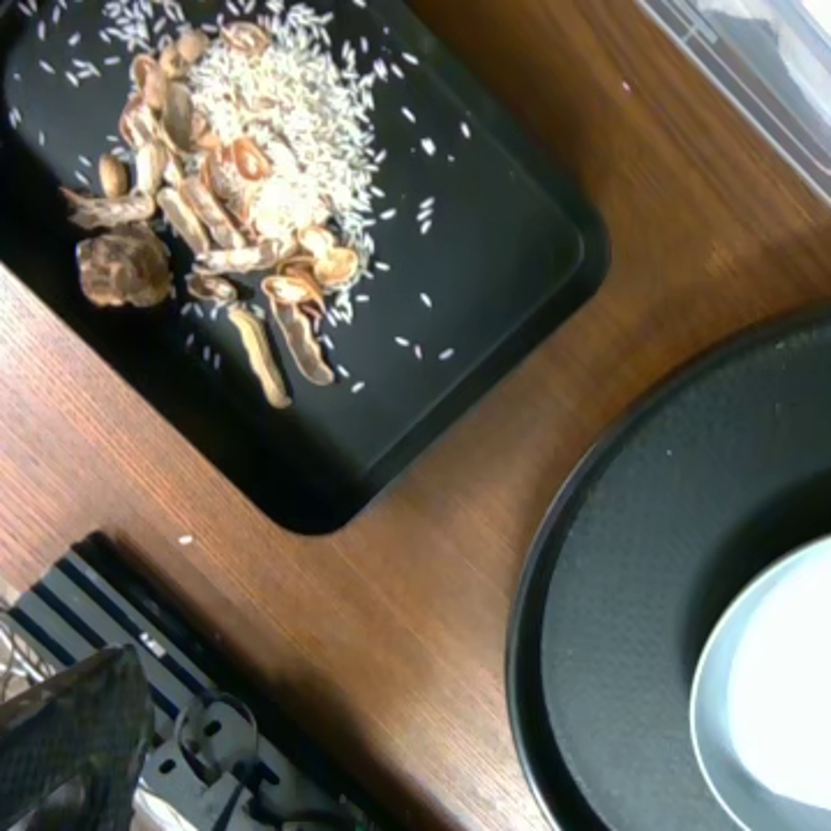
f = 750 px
Question: How far are you from the shallow black rectangular tray at x=508, y=261? Measure from the fingertips. (Unit: inches) Roughly is fine. Tell me briefly.
Answer: Around 10 in to the shallow black rectangular tray at x=508, y=261.

